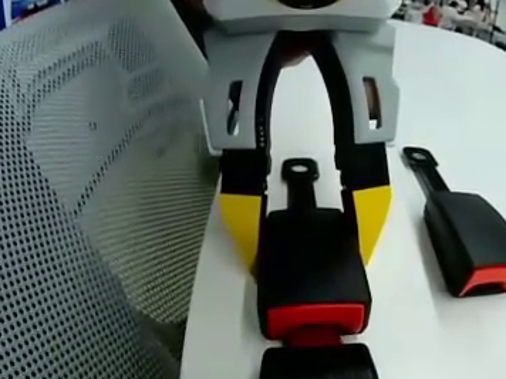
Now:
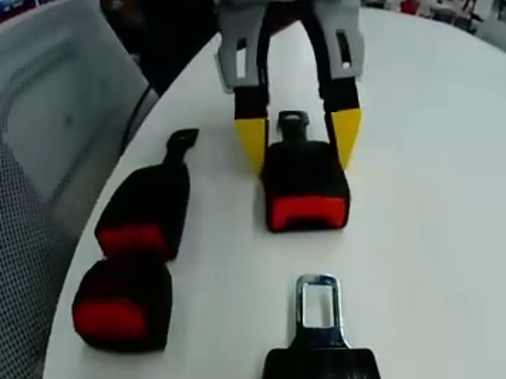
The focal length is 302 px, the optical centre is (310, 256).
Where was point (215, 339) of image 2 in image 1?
out of view
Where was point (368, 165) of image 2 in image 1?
hidden
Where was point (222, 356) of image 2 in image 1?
out of view
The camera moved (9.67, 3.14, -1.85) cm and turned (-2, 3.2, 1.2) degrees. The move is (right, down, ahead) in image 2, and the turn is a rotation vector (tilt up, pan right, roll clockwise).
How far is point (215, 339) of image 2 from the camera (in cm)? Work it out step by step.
Match in image 1: out of view, so can't triangulate
Depth by eye ~ 14.7 cm
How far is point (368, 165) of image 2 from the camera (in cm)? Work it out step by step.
Match in image 1: hidden, so can't triangulate
Depth by eye ~ 23.9 cm
